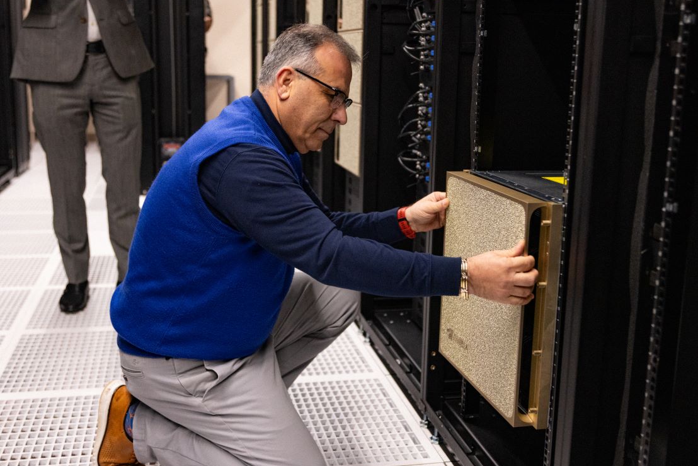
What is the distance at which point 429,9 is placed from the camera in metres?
2.25

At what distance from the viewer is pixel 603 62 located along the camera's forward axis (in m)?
1.20

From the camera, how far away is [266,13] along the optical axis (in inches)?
210

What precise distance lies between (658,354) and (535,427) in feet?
1.29

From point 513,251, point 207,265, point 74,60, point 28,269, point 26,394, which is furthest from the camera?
point 28,269

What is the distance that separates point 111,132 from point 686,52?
2563 millimetres

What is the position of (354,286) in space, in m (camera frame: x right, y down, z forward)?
(0.01, 0.12, 1.61)

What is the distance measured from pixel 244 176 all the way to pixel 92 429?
105cm

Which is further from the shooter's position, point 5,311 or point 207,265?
point 5,311

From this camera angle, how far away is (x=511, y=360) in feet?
5.03

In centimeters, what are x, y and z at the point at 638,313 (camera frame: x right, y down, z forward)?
(50, 14, 127)

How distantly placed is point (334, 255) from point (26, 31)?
212 cm

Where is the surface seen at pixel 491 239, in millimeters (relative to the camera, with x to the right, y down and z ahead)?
(309, 15, 1602)

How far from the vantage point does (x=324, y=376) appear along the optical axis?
2.60m

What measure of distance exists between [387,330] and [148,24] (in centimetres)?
359

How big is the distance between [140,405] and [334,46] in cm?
105

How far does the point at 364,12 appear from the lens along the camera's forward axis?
108 inches

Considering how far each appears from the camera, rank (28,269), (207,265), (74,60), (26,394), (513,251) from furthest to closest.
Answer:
(28,269), (74,60), (26,394), (207,265), (513,251)

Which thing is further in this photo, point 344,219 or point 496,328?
point 344,219

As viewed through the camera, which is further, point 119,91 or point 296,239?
point 119,91

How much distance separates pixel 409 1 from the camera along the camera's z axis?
2.71 meters

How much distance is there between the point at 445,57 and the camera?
1952mm

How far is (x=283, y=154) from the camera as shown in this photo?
1.74 m
